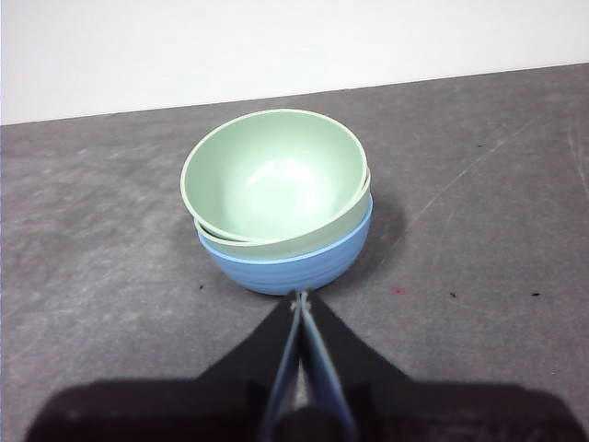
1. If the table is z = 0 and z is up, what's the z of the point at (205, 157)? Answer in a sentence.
Relative to the table, the height of the point at (205, 157) is 0.096 m.
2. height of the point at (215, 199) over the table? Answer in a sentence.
Relative to the table, the height of the point at (215, 199) is 0.062 m.
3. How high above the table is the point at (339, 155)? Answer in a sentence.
The point at (339, 155) is 0.083 m above the table.
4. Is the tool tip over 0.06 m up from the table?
yes
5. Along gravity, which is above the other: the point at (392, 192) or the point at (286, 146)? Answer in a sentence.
Of the point at (392, 192) and the point at (286, 146), the point at (286, 146) is higher.
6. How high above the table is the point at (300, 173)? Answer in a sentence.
The point at (300, 173) is 0.060 m above the table.
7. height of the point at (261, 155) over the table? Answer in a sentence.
The point at (261, 155) is 0.080 m above the table.
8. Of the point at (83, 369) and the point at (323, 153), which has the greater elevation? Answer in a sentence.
The one that's higher is the point at (323, 153).
